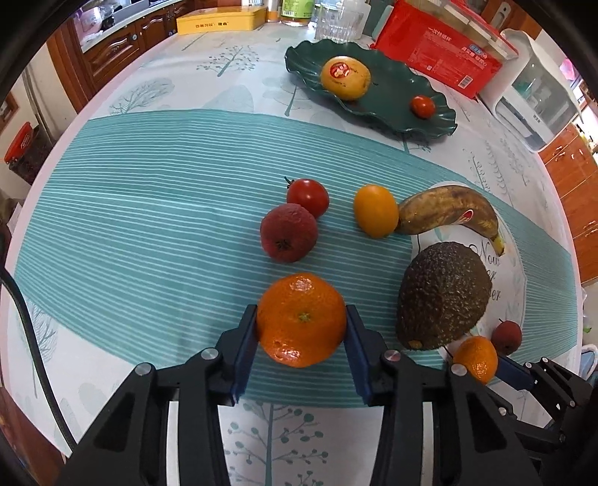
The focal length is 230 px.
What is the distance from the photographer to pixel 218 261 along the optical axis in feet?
0.461

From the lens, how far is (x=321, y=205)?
5.72 inches

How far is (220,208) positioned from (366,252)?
107 millimetres

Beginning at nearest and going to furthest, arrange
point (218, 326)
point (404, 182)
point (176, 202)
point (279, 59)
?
1. point (218, 326)
2. point (176, 202)
3. point (404, 182)
4. point (279, 59)

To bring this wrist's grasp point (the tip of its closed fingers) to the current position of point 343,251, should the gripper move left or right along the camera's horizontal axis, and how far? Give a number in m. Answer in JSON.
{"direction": "right", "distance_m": 0.032}

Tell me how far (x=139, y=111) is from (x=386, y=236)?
0.286 meters

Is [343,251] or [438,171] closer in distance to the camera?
[343,251]

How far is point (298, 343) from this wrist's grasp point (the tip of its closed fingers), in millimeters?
36

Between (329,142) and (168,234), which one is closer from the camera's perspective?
(168,234)

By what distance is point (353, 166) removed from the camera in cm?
18.3

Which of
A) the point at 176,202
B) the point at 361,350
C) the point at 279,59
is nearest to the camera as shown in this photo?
the point at 361,350

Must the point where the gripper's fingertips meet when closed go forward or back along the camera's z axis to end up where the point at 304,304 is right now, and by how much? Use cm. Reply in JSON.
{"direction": "back", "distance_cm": 3.2}

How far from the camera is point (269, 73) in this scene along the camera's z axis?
0.725ft

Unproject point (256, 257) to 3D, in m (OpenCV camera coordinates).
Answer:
(-0.026, 0.002, 0.145)

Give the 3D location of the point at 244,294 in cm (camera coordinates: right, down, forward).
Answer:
(-3.2, 2.5, 13.6)

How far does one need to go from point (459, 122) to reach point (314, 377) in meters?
0.418

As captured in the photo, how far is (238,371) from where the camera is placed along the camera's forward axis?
74 mm

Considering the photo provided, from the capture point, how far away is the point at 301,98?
208mm

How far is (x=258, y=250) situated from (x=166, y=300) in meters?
0.069

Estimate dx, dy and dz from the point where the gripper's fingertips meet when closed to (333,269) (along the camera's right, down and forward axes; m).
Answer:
(0.023, -0.024, 0.019)

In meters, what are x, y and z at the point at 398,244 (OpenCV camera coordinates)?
(0.077, -0.007, 0.164)

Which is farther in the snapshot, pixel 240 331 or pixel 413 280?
pixel 413 280

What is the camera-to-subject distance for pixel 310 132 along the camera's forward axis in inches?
7.46

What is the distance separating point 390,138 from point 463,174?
0.347ft

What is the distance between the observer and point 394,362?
72 mm

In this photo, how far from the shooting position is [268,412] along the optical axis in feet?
0.376

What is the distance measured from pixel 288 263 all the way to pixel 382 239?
2.87 inches
